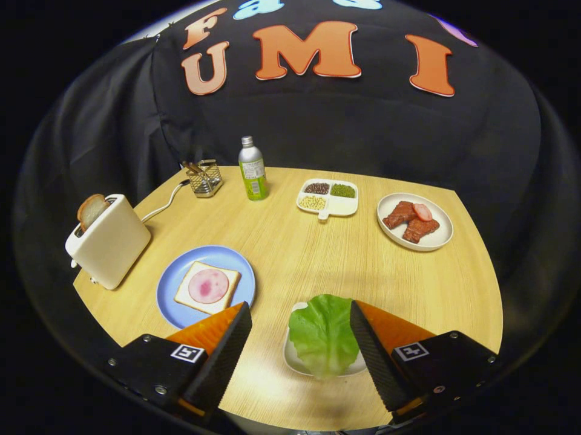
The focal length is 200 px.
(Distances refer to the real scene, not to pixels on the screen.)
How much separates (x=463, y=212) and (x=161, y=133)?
143.3cm

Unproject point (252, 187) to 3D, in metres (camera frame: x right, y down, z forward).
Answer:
(-0.103, -0.092, 0.518)

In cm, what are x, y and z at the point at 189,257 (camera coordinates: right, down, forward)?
(-21.3, 9.3, 37.2)

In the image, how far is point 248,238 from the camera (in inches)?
17.19

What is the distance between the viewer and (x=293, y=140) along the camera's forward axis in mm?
710

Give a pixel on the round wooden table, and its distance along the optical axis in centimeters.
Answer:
(302,254), 38.6 centimeters

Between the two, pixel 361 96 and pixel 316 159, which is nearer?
pixel 361 96

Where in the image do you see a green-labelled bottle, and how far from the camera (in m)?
[252,168], 0.475 m

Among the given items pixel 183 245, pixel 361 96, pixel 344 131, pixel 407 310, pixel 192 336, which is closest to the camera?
pixel 192 336

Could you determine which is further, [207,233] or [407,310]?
[207,233]

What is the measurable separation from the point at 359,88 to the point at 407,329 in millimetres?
686

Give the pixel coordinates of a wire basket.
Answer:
[204, 178]

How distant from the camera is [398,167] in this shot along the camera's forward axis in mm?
612

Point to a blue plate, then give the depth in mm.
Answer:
(173, 283), 331 mm

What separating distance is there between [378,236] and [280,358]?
334mm

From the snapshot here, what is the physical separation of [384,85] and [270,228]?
0.604 m

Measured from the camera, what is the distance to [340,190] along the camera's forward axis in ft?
1.753

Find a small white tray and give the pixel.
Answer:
(294, 360)

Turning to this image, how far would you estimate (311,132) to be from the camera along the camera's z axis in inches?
25.76

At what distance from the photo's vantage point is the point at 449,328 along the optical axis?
19.7cm

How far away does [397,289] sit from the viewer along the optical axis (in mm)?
288

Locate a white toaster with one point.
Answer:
(110, 240)

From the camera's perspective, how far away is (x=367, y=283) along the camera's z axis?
0.311 meters
